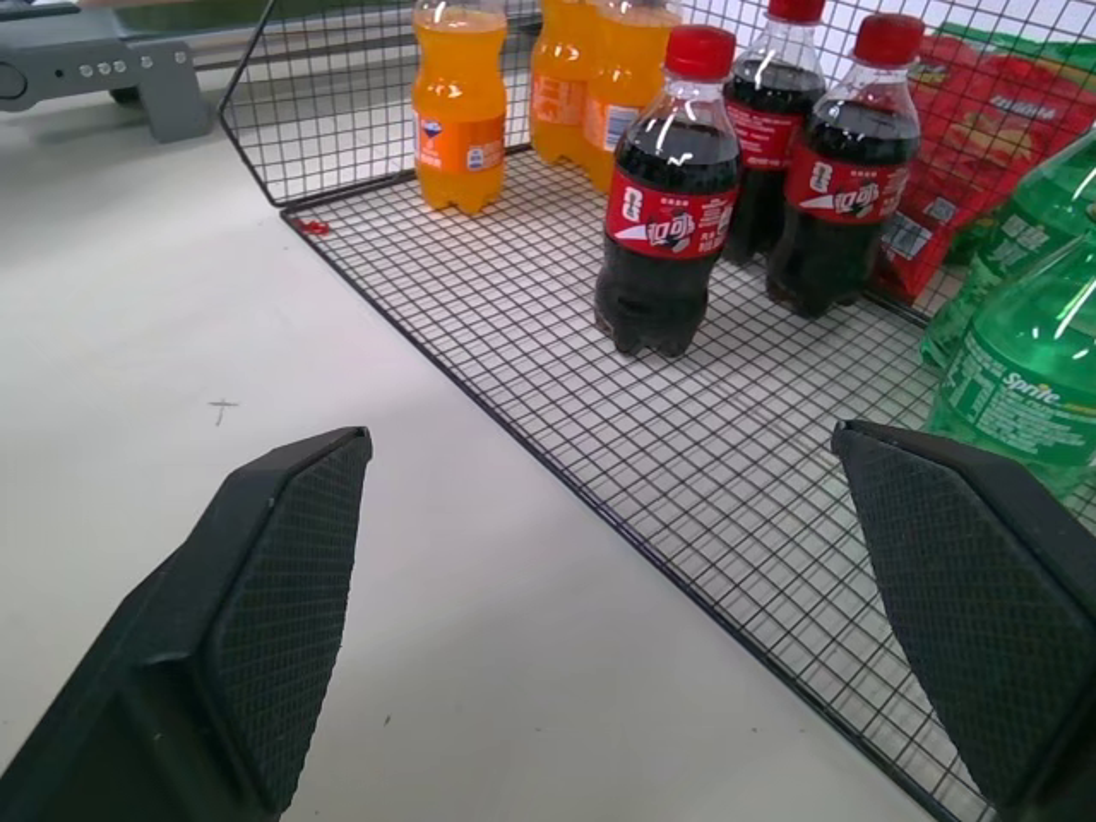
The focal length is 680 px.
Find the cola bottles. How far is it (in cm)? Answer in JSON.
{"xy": [673, 190], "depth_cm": 30.2}
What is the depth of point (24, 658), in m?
0.219
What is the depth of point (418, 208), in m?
0.467
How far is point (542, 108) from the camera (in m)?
0.506
